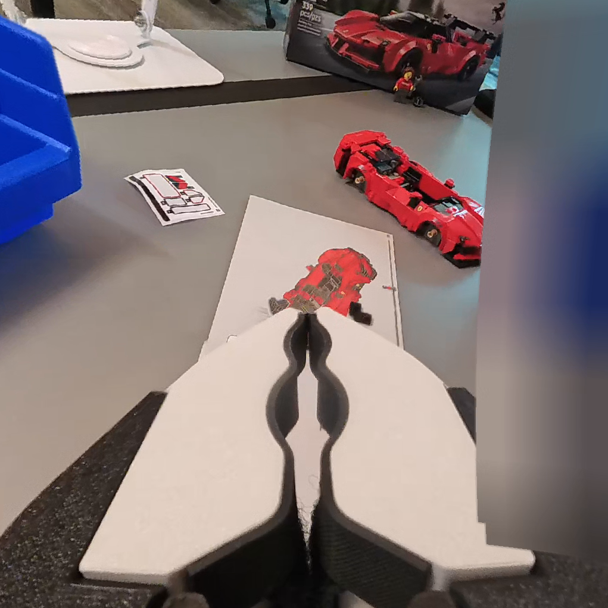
is the white stand at x=133, y=53 behind the spot at pixel x=27, y=480 depth-wise
Answer:
yes
Kindly provide the distance between the spot at pixel x=27, y=480 and the white stand at x=133, y=53. (in centimeters) Leave out the unit.
Answer:
48.4
Would you say the spot at pixel x=407, y=268 sits under 60 centimetres away from the camera?
Answer:
yes
Need depth of the spot at pixel x=422, y=443 from the camera. (in centimeters) Leave out the unit.
Answer:
8.1
between the spot at pixel x=79, y=339 and the spot at pixel x=405, y=161 which is further from camera
Answer:
spot at pixel x=405, y=161
Is the spot at pixel x=143, y=241 in excess of 60 centimetres from the lens?
Answer:
no
From this vantage point, how far off is the spot at pixel x=230, y=356? (in centimeters) Leave out the unit.
Answer:
10.6
